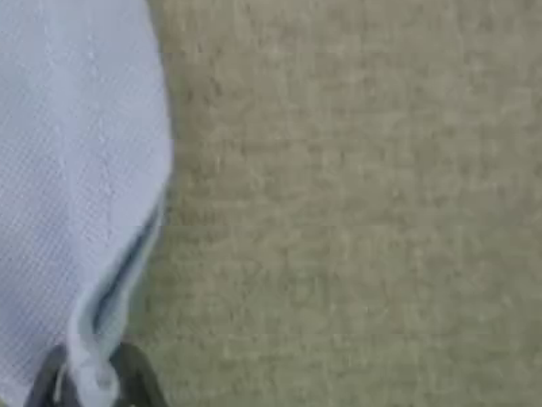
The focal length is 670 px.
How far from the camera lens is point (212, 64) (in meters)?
0.122

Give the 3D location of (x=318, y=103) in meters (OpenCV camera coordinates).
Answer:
(0.007, -0.017, 0.124)

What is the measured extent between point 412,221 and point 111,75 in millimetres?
57

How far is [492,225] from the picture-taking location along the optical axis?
0.126m

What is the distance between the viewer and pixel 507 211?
0.126 meters

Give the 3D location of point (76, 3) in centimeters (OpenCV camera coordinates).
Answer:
(-3.2, -3.3, 11.0)

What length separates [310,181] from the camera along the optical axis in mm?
121

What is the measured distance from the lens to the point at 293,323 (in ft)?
0.383

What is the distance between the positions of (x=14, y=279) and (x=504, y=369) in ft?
0.274

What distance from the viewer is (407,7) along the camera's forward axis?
13.0cm

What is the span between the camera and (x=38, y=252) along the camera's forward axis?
0.103m

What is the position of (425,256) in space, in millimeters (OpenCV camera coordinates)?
(25, 9, 123)

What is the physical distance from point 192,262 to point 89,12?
0.045 metres

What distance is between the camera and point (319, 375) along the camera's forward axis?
11.6 cm

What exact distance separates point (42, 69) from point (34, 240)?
0.028 m

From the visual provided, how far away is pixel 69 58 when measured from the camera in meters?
0.108
